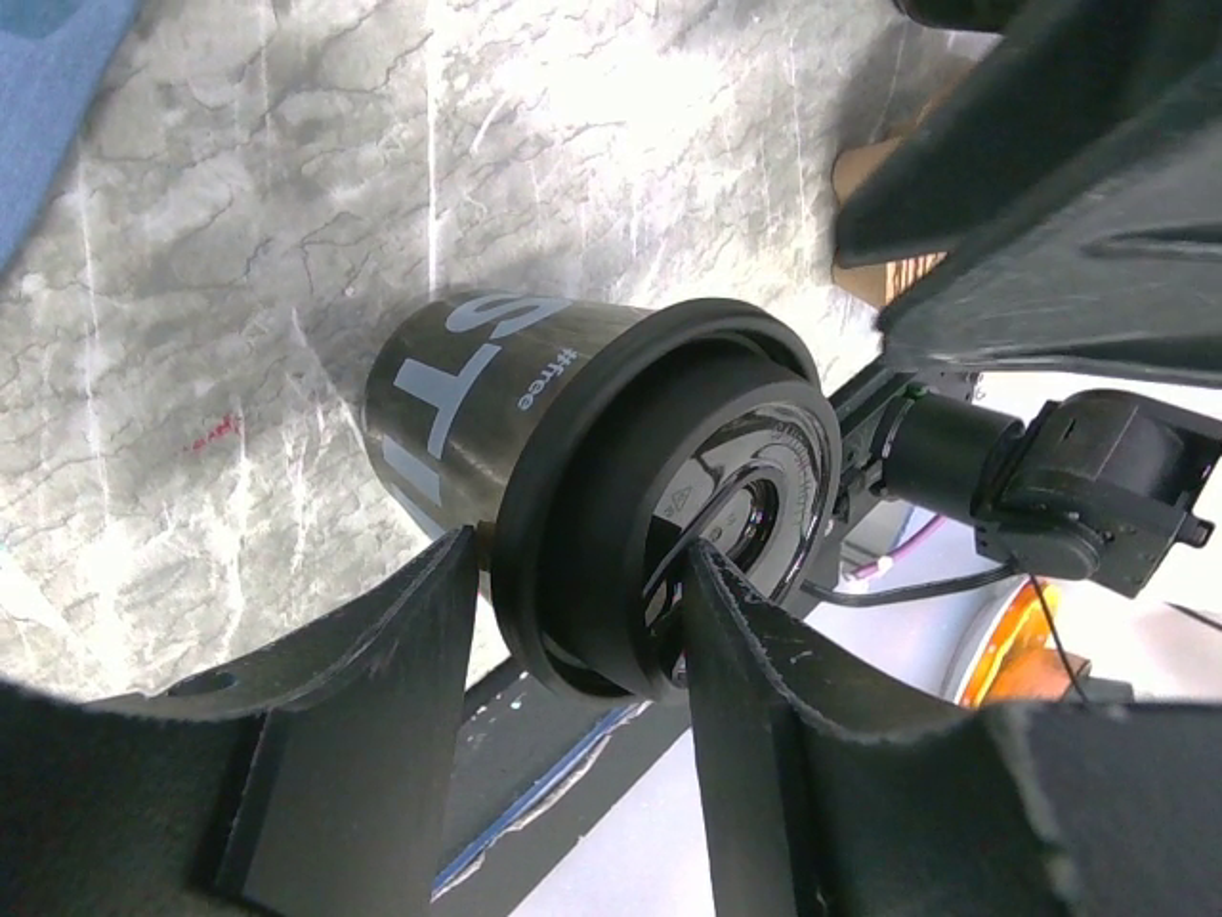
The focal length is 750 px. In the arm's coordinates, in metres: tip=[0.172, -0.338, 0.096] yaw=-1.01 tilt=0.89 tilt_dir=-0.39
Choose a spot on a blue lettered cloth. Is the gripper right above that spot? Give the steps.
Blue lettered cloth: at (58, 42)
Spot straight below the gripper: (578, 552)
Error right in the image ≈ -0.051 m
Error up in the image ≈ 0.091 m
Image right, in the arm's axes = (cos(yaw), sin(yaw)) = (cos(-1.01), sin(-1.01)) = (0.532, -0.847)
Image up, in the arm's axes = (-sin(yaw), cos(yaw)) = (0.847, 0.532)
Move = error right × image right + error up × image up = -0.051 × (0.532, -0.847) + 0.091 × (0.847, 0.532) = (0.050, 0.092) m
Target = tip + move = (0.172, -0.338) + (0.050, 0.092) = (0.222, -0.246) m
Distance to move = √(0.050² + 0.092²) = 0.105 m
Lined up (within 0.02 m)? 0.105 ≥ 0.02, so no
